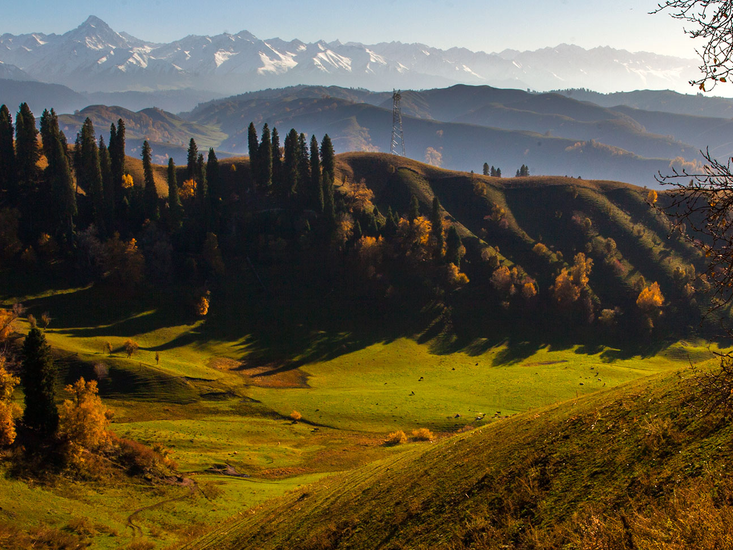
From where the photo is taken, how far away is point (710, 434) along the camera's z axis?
87.8ft

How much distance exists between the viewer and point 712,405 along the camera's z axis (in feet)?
33.5

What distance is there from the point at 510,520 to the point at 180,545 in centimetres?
3048

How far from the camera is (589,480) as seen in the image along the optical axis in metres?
28.7

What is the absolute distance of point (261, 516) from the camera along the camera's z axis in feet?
160

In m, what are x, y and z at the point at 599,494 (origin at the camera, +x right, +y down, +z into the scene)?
(9.04, 8.46, 26.88)

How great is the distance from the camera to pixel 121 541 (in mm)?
76779

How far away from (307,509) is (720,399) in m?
37.1

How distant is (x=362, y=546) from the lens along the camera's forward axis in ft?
108

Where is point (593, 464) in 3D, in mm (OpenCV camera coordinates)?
(9768, 8111, 30015)

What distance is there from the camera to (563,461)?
31918mm

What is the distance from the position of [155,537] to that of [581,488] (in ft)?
203

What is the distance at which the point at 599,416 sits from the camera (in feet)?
119

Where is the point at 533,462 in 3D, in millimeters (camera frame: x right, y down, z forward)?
(7895, 8857, 33309)

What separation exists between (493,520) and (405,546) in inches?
162

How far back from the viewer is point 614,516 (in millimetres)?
24027
